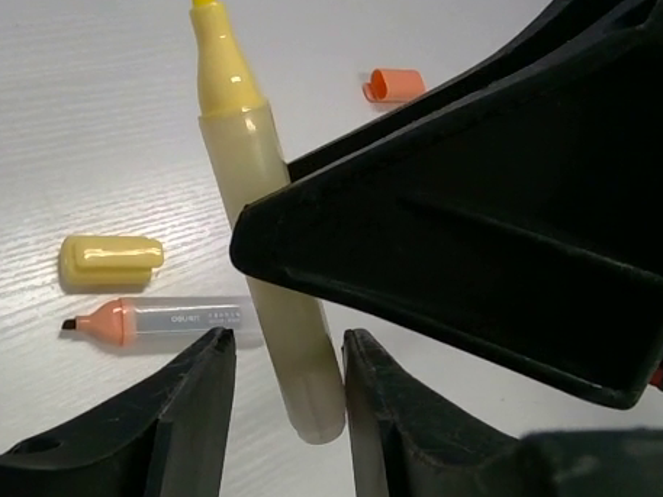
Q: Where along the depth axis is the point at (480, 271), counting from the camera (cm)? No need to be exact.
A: 10 centimetres
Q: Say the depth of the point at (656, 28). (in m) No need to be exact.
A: 0.09 metres
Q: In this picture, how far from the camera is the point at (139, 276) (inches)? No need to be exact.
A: 11 inches
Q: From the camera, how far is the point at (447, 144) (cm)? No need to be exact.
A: 10 centimetres
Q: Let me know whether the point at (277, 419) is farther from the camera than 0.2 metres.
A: Yes
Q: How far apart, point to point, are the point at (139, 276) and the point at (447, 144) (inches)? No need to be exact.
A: 8 inches
